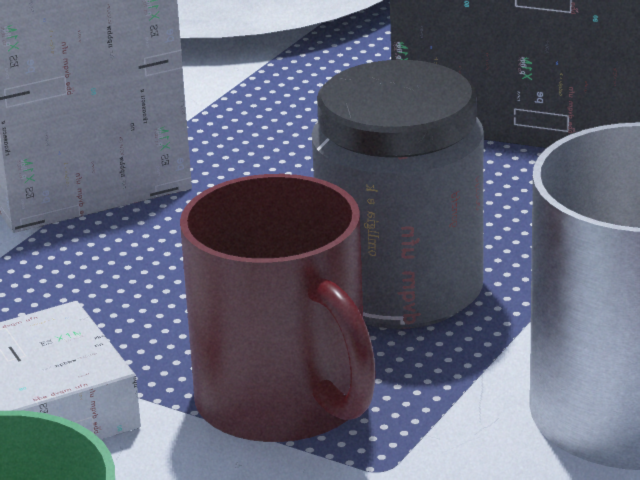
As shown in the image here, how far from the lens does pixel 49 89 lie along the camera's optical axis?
102.6 centimetres

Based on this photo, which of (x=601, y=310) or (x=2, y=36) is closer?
(x=601, y=310)

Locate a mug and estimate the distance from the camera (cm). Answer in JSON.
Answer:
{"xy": [276, 307], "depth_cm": 85.9}

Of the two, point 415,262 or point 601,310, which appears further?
point 415,262

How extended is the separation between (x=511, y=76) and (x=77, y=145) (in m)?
0.23

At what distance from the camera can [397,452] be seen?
0.88m

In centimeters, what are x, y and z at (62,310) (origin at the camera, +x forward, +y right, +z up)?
(93.7, -11.3, -3.1)

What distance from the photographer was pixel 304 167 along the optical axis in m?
1.10

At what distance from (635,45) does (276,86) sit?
0.22 metres

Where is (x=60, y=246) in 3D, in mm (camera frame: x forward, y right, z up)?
(1041, -126, -3)

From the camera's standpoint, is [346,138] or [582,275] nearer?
[582,275]

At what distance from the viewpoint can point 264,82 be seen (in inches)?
46.86

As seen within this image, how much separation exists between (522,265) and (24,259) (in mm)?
239

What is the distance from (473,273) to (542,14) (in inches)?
6.81

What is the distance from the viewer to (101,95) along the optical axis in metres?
1.04

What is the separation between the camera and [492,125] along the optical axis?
3.654 ft

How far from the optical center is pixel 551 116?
1.10m

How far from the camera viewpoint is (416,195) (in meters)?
0.92
